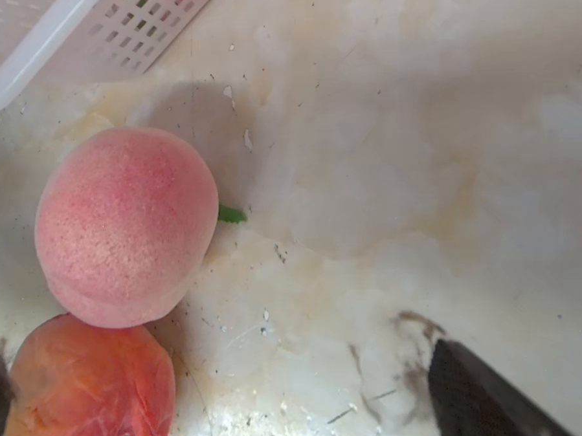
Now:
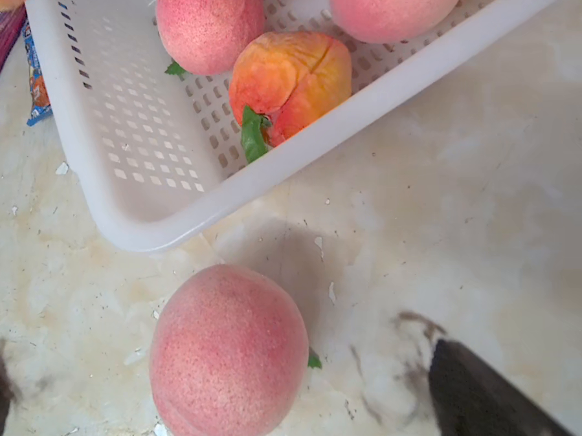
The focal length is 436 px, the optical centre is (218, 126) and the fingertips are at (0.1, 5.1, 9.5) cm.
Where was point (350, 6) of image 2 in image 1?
out of view
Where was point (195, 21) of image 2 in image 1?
out of view
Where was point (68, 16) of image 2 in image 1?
out of view
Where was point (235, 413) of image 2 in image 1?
[120, 265]
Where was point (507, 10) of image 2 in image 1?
out of view
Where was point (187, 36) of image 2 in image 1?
out of view
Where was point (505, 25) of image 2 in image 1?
out of view
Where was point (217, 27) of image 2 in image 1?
out of view
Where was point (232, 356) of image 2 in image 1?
[107, 205]
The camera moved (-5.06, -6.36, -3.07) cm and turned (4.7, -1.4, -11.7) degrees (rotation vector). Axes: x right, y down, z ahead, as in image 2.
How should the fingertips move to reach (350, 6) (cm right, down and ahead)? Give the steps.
In image 1: out of view, so can't triangulate
Depth by eye: about 25.4 cm
Right of the camera: about 7.7 cm
Down from the camera: about -6.5 cm
From the fingertips = (right, down, depth) - fingertips = (7.7, -6.5, 25.4) - (0.1, 5.1, 9.5) = (7.6, -11.6, 15.9) cm
Would the fingertips close on that exact spot? no
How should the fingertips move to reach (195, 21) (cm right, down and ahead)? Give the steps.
In image 1: out of view, so can't triangulate
Depth by eye: about 27.8 cm
Right of the camera: about -1.4 cm
Down from the camera: about -6.2 cm
From the fingertips = (right, down, depth) - fingertips = (-1.4, -6.2, 27.8) - (0.1, 5.1, 9.5) = (-1.5, -11.3, 18.3) cm
Would the fingertips close on that exact spot? no
